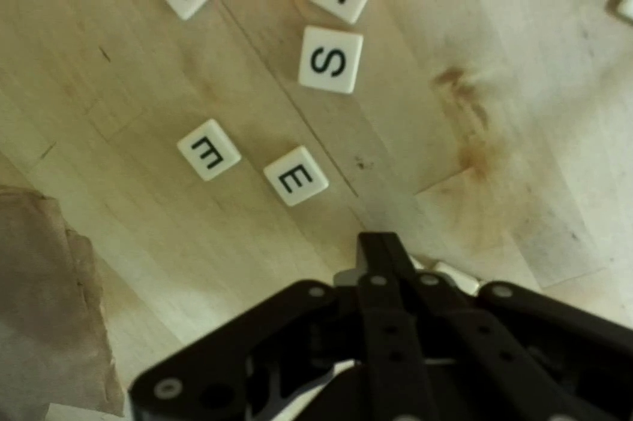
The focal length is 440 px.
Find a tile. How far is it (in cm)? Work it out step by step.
Location: (331, 51)
Opposite edges: (324, 89), (334, 30)
Apparent size = √((334 - 324)² + (89 - 30)²) = 60 px
True size ≈ 1.8 cm
Depth = focal length × true size / apparent size = 440 × 1.8 / 60 = 13.2 cm
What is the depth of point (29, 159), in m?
0.190
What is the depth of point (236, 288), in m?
0.203
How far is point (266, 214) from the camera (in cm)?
18.1
